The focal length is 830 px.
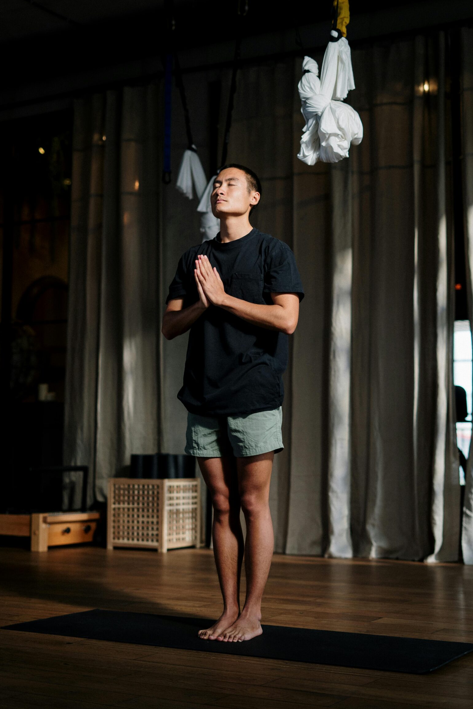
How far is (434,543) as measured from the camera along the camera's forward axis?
4080 millimetres

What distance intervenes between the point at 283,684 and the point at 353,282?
115 inches

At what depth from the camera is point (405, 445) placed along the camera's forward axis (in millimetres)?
4186

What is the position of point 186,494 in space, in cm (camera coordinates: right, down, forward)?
(-28, 79, 469)

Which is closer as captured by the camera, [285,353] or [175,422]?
[285,353]

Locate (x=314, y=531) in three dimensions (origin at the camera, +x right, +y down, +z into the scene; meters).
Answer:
(0.41, 0.93, 4.37)

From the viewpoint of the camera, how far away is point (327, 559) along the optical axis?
13.7ft

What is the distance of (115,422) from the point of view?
507 cm

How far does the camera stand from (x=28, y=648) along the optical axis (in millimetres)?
2051

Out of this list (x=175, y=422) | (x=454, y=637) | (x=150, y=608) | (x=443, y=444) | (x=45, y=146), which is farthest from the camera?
(x=45, y=146)

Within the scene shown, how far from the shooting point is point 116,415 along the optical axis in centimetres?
506

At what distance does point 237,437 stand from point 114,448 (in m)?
3.00

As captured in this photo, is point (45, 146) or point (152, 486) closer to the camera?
point (152, 486)

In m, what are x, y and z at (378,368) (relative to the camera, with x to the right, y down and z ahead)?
(0.73, 0.07, 4.27)

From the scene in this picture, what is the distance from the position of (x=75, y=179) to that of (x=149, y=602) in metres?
3.37

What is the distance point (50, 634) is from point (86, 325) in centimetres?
317

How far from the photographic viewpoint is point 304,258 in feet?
14.8

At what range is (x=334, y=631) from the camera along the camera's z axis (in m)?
2.29

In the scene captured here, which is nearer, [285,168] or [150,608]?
[150,608]

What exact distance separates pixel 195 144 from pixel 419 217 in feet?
5.01

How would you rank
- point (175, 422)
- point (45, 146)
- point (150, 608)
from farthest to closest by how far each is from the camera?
point (45, 146)
point (175, 422)
point (150, 608)

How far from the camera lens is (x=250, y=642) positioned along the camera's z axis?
82.7 inches

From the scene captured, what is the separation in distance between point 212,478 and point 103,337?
3.00m
